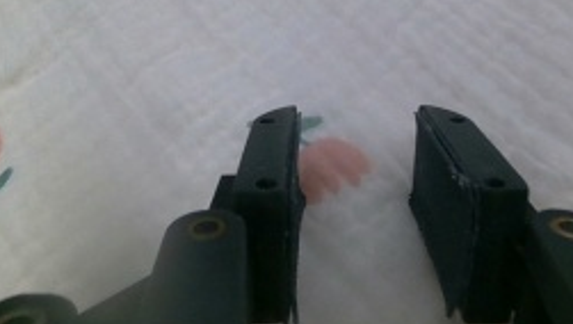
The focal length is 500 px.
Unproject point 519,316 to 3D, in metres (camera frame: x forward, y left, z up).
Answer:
(0.071, -0.033, -0.022)

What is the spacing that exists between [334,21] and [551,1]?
5.7 cm

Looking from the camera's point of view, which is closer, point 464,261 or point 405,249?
point 464,261

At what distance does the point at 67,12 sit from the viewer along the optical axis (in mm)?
158

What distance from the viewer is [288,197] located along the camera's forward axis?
0.237 ft

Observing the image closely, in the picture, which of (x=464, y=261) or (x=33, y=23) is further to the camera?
(x=33, y=23)

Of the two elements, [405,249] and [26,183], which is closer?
[405,249]

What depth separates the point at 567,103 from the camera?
11.1 cm

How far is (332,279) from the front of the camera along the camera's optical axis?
108 millimetres

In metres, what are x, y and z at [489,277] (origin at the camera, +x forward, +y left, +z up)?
(0.073, -0.030, -0.017)

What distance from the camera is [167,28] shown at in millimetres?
148

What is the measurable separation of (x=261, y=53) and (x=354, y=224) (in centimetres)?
5.9

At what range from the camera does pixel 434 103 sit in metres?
0.12

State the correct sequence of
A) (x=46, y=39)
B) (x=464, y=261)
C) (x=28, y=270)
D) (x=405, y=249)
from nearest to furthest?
(x=464, y=261) < (x=405, y=249) < (x=28, y=270) < (x=46, y=39)

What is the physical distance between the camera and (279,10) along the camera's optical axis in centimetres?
14.2

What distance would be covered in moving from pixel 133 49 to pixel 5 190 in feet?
0.17

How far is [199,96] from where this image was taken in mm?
135

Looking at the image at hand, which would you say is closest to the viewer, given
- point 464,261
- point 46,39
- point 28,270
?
point 464,261

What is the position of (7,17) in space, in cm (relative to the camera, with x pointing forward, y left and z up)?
(16.3, 9.1, 4.8)

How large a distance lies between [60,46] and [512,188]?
0.14 meters

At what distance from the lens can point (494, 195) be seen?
0.224 ft

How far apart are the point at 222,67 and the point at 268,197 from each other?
76 millimetres

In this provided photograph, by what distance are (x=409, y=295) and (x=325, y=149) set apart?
3.8 cm
